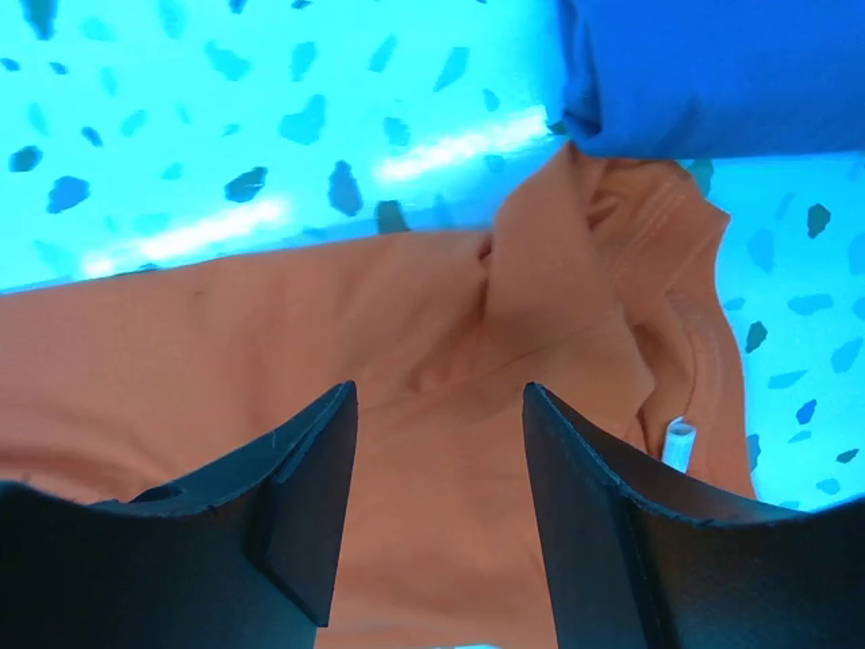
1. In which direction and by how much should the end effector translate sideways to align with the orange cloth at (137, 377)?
5.3 in left.
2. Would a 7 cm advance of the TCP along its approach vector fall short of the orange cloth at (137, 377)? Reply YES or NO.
NO.
